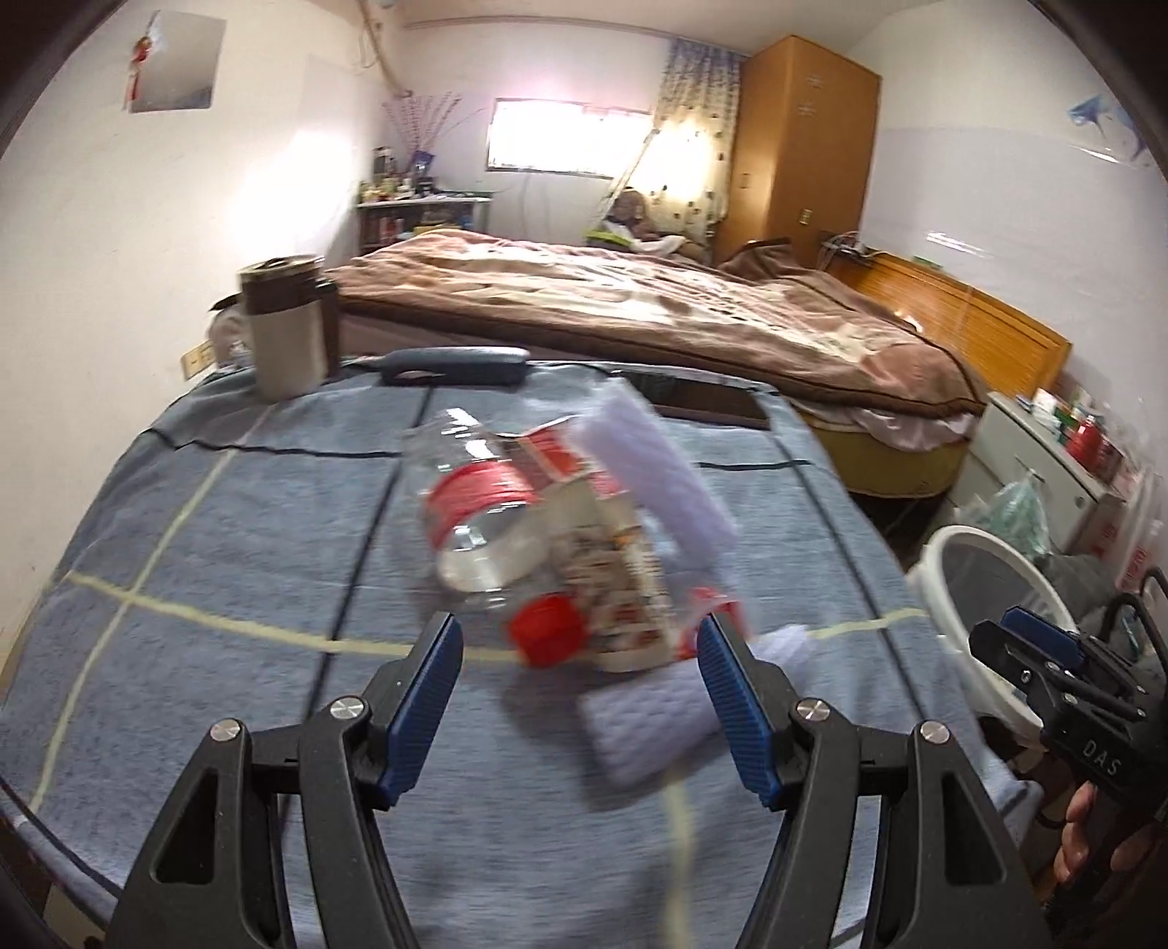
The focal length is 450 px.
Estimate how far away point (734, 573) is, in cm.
25.2
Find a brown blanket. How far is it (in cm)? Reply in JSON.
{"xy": [825, 357], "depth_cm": 86.2}
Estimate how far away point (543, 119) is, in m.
1.958
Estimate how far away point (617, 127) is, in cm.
198.9
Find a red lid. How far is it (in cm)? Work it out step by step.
Position in the image: (549, 631)
Opposite edges: (519, 648), (578, 612)
Apparent span = sqrt((578 - 519)^2 + (648 - 612)^2) = 69 px
Real span ≈ 2.8 cm
Distance = focal length * real span / apparent span = 450 * 2.8 / 69 = 18.3 cm
